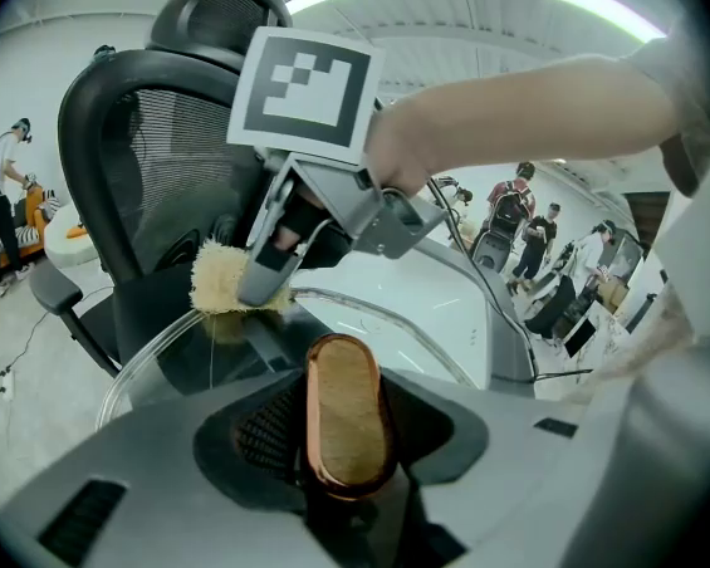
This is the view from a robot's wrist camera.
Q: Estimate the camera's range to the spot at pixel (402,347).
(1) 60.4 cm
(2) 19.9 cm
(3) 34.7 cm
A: 2
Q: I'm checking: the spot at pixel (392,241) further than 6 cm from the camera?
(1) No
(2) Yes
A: 2
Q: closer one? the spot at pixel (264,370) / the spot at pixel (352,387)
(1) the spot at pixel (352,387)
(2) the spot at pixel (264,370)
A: 1
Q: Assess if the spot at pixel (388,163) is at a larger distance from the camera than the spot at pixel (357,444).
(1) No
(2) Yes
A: 2
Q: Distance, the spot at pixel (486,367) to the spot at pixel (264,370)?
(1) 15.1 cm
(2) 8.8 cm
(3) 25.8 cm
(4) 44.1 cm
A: 3
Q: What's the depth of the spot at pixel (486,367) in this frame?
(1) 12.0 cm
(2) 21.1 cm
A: 2
